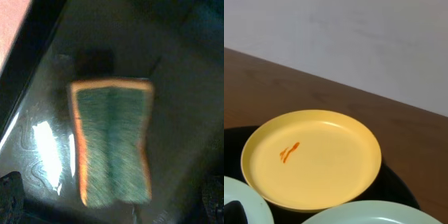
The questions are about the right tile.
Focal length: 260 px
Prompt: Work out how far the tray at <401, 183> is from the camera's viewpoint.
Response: Somewhere near 354 millimeters.

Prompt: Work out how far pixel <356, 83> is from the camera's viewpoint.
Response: Somewhere near 644 millimeters.

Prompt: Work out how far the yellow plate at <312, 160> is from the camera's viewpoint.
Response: Somewhere near 358 millimeters.

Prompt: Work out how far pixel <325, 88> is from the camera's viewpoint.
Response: Somewhere near 648 millimeters.

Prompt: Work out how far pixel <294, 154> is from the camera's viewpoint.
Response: Somewhere near 364 millimeters.

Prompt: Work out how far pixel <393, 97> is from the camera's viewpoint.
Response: Somewhere near 612 millimeters.

